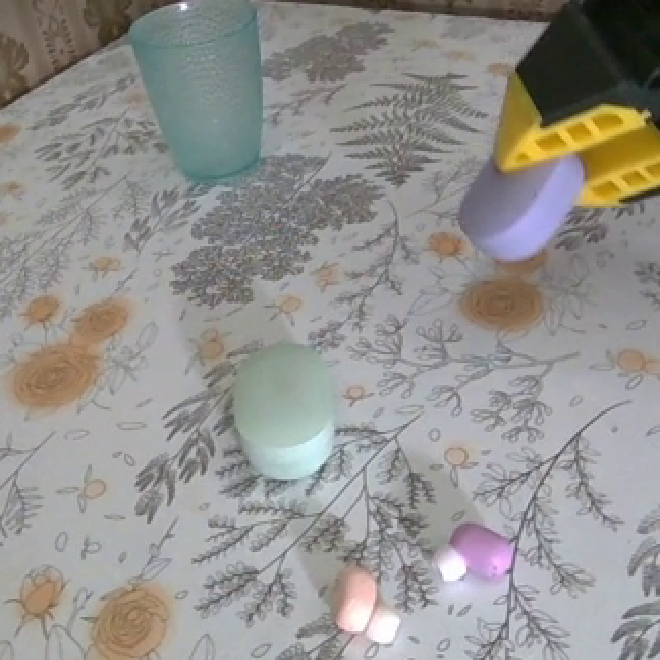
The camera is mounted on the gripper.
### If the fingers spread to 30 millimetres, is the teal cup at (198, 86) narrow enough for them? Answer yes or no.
no

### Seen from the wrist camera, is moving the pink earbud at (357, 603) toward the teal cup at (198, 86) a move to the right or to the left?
left

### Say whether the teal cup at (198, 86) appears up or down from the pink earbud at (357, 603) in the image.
up

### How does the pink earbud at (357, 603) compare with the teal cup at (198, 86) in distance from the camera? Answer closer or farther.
closer

